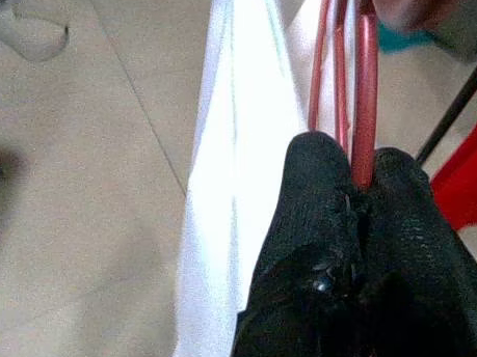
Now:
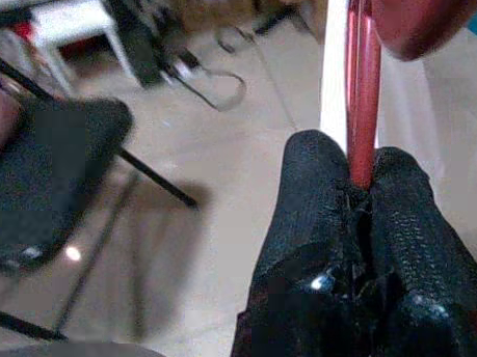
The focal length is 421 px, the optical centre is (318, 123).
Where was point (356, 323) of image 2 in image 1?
on the gripper
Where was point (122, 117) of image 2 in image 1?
out of view
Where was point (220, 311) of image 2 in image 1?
[37, 296]
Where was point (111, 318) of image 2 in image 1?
out of view
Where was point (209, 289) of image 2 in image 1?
[21, 272]
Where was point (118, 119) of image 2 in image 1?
out of view
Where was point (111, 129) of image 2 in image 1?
out of view
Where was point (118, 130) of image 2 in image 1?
out of view
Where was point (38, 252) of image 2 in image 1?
out of view
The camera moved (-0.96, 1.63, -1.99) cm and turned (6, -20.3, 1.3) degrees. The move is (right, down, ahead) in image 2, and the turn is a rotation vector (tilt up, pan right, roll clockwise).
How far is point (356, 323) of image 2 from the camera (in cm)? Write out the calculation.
Match in image 1: it moves with the camera, so can't triangulate
Depth ~ 5.9 cm
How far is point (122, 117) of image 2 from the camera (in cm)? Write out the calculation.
Match in image 1: out of view, so can't triangulate
Depth ~ 87.4 cm
